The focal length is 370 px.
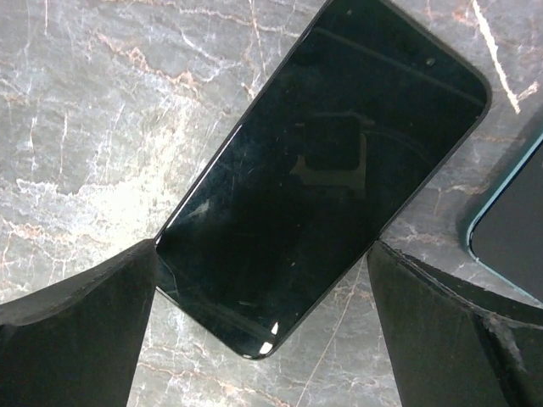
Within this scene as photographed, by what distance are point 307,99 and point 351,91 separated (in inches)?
0.67

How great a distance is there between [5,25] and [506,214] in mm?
218

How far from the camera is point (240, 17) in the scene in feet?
0.48

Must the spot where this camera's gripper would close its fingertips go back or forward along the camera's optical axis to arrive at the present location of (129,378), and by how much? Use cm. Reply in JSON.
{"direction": "back", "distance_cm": 3.3}

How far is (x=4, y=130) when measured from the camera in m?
0.16

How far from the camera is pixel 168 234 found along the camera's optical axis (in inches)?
6.12

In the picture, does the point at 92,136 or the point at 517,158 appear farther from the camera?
the point at 92,136

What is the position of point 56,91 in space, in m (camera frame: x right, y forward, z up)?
(-0.094, 0.157, 0.049)

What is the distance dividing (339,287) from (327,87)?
8.2 centimetres

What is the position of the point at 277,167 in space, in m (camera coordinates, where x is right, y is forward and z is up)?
(0.002, 0.147, 0.014)

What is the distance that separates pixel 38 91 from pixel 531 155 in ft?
0.66

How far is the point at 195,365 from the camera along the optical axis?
0.17 metres

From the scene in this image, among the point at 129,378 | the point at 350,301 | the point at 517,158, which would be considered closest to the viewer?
the point at 129,378

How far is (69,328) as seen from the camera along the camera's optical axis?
0.266 ft

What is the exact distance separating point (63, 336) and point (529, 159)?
155 mm

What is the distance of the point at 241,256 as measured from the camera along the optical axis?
0.15m

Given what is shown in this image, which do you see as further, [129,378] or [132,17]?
[132,17]

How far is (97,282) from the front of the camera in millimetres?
96

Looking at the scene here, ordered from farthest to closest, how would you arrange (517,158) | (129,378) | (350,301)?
(350,301) > (517,158) > (129,378)

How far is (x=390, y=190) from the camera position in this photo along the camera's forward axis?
0.470ft

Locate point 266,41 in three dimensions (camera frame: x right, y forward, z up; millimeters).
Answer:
(-2, 146, 65)

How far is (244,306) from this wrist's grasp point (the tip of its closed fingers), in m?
0.03

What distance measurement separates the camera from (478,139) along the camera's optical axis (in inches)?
5.65

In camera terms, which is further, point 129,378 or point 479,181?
point 479,181

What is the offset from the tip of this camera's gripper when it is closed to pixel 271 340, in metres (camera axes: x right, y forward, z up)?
(0.003, 0.009, -0.042)

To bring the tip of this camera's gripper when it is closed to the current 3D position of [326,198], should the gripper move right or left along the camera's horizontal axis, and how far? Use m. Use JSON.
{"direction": "right", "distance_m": 0.025}

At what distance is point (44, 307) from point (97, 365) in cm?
2.6
